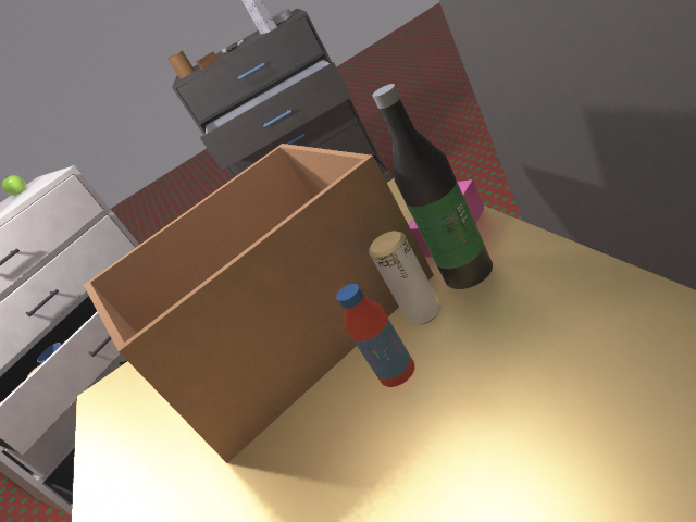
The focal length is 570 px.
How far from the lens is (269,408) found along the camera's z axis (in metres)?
0.780

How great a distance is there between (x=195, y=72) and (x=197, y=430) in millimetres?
2041

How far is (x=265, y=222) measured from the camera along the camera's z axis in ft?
3.388

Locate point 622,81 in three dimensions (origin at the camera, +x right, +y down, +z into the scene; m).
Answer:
(0.424, -0.278, 0.855)

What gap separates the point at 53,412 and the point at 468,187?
1.404m

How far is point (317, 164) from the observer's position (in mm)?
931

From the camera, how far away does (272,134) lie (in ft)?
7.600

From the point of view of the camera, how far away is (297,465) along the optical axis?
701 mm

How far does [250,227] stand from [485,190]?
4.847 ft

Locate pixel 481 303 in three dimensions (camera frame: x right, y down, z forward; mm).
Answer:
(183, 59, 773)

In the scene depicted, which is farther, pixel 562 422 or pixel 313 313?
pixel 313 313

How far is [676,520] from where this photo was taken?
17.66 inches

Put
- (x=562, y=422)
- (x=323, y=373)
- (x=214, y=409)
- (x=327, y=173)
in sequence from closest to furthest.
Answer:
(x=562, y=422) < (x=214, y=409) < (x=323, y=373) < (x=327, y=173)

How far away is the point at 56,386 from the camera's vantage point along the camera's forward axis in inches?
66.70

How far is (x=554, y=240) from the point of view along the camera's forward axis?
80.5 centimetres

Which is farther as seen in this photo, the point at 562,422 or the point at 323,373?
the point at 323,373

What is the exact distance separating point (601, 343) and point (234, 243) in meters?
0.632
